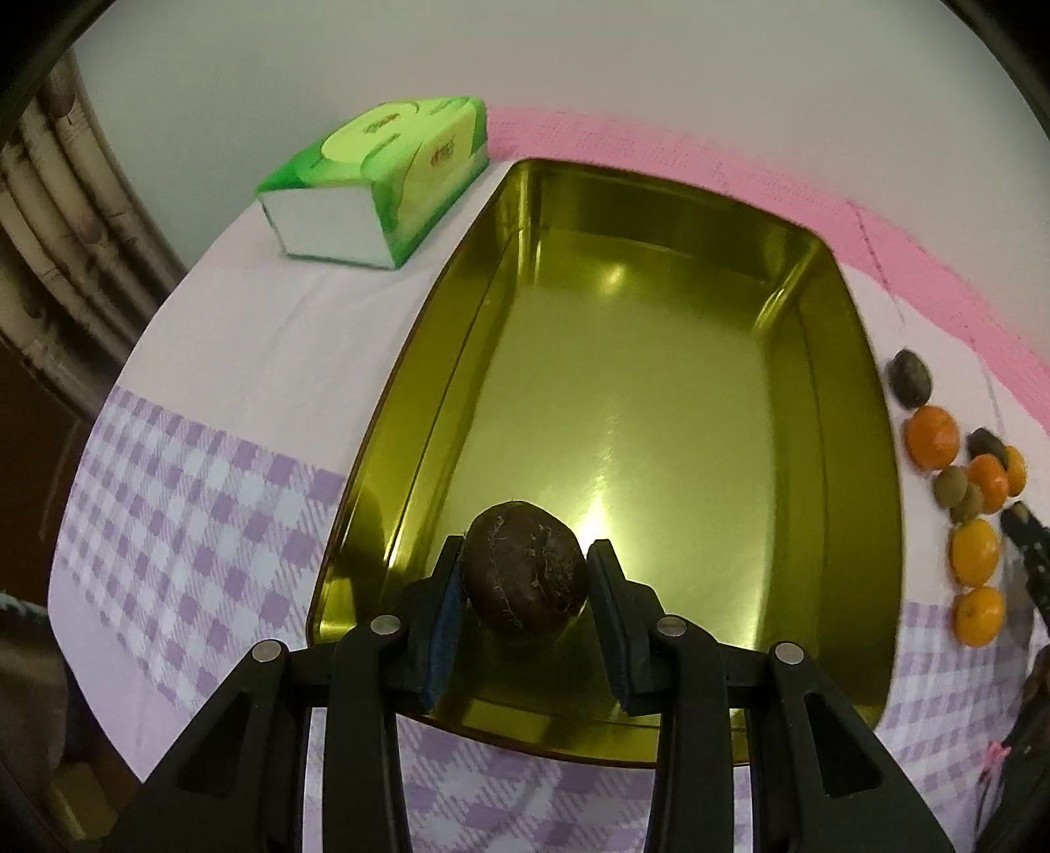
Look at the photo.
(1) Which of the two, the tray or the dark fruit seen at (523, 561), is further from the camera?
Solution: tray
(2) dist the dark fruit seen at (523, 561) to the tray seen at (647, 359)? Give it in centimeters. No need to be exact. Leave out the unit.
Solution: 11
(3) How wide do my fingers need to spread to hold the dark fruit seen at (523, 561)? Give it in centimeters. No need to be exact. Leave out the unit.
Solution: 3
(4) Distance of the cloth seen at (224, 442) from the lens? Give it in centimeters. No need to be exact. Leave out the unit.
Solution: 16
